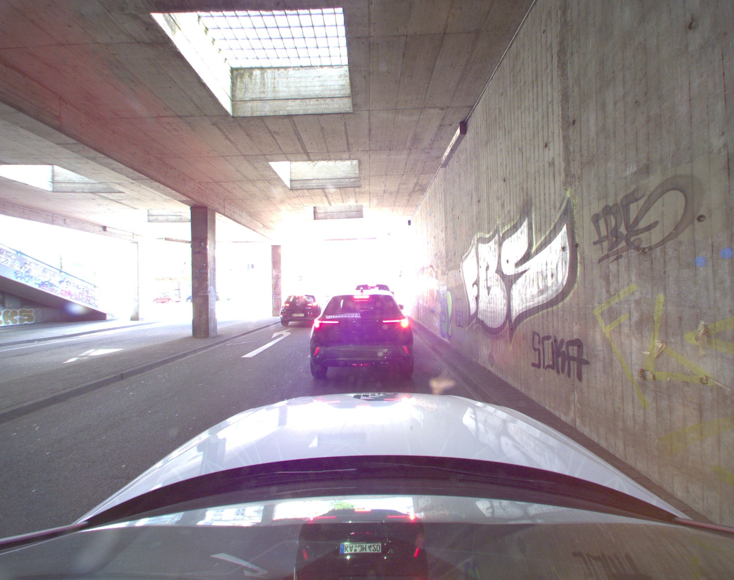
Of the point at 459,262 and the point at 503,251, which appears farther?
the point at 459,262

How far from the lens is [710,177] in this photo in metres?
1.66

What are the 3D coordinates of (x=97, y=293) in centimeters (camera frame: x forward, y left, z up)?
(1500, 1501, -28)

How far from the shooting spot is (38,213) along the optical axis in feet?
36.0

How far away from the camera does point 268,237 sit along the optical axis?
45.3 ft

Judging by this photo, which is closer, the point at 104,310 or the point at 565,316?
the point at 565,316

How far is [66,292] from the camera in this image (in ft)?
44.3

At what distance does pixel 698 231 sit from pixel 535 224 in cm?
171

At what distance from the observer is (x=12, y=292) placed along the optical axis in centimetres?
1259

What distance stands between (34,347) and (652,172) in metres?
14.1

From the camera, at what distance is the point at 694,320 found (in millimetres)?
1751

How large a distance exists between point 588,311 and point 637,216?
2.99 ft

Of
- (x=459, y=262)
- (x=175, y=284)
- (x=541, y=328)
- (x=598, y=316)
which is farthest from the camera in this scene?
(x=175, y=284)

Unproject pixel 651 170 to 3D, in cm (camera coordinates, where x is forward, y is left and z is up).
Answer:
(200, -204, 84)

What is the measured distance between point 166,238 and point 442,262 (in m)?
17.0

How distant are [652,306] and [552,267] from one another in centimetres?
114

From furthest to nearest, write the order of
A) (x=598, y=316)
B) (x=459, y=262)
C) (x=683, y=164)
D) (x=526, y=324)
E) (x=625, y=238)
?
(x=459, y=262) → (x=526, y=324) → (x=598, y=316) → (x=625, y=238) → (x=683, y=164)

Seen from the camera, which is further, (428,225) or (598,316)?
(428,225)

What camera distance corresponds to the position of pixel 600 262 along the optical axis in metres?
2.46

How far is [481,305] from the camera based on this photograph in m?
5.10

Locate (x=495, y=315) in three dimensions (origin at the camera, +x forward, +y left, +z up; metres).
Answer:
(4.52, -2.02, -0.44)

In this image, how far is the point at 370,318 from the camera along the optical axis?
4441mm

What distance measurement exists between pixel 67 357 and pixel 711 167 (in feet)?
35.5
